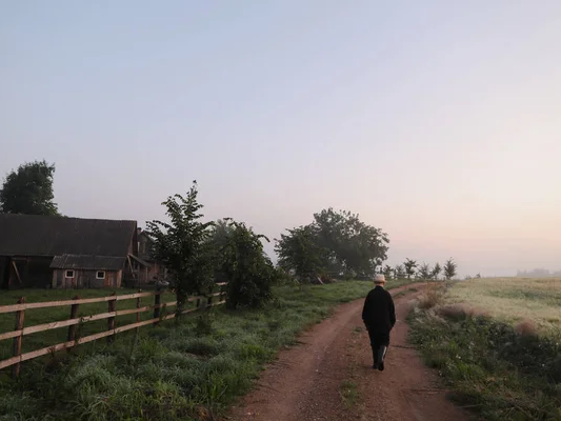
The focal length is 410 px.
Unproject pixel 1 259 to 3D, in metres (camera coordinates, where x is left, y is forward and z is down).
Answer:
(25.01, 37.12, 4.41)

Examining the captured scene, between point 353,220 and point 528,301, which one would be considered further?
point 353,220

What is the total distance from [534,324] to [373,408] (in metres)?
6.93

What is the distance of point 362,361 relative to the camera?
986 centimetres

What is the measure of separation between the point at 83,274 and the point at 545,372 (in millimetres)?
36468

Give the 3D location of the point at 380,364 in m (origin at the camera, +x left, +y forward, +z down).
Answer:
(-2.21, 9.12, 3.41)

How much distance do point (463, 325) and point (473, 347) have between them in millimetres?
3181

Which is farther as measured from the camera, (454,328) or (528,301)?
(528,301)

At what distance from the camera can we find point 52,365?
738cm

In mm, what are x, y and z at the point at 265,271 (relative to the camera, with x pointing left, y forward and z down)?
(667, 18750, 2752)

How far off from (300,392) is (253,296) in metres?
10.7

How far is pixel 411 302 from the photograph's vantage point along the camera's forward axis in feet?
75.7

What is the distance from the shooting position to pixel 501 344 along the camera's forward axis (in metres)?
11.1

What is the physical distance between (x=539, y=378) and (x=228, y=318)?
9503 mm

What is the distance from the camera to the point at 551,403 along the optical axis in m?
6.36

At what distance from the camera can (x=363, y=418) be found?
20.6ft

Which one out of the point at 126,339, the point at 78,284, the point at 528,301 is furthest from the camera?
the point at 78,284

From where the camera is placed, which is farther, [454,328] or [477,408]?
[454,328]

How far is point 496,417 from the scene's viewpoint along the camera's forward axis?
20.8 feet

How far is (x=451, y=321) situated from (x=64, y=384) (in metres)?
12.9

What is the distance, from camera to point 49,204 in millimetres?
56229

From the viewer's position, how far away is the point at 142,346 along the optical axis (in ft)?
28.6

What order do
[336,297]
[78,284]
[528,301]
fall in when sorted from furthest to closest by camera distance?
[78,284], [336,297], [528,301]
